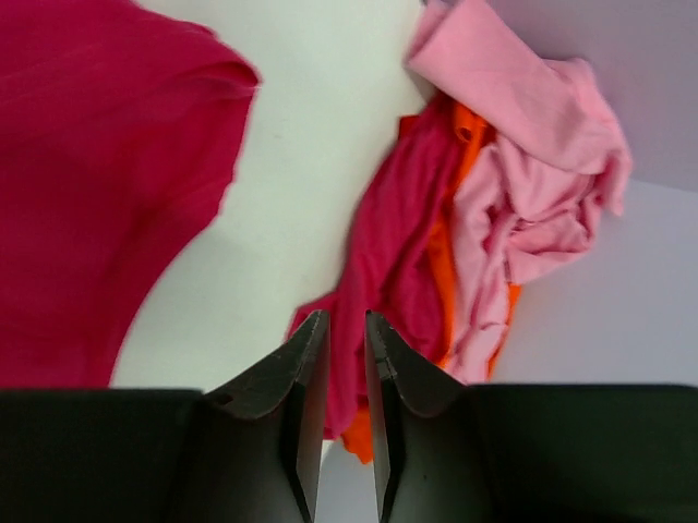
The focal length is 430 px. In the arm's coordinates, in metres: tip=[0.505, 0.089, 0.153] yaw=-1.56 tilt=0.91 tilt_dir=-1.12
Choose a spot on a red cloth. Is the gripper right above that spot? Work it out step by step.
Red cloth: at (124, 98)
Where the gripper would land: (153, 217)
Offset right in the picture ~ 0.000 m
Offset up in the picture ~ 0.061 m
Picture right, in the arm's axes = (cos(yaw), sin(yaw)) = (cos(-1.56), sin(-1.56)) = (0.011, -1.000)
Picture up, in the arm's axes = (-sin(yaw), cos(yaw)) = (1.000, 0.011)
Move = offset right * picture right + offset up * picture up = 0.000 * (0.011, -1.000) + 0.061 * (1.000, 0.011) = (0.061, 0.001) m
Target = tip + move = (0.505, 0.089) + (0.061, 0.001) = (0.566, 0.090) m
Distance to move = sqrt(0.061**2 + 0.001**2) = 0.061 m
Lined up (within 0.02 m)? 0.061 >= 0.02, so no
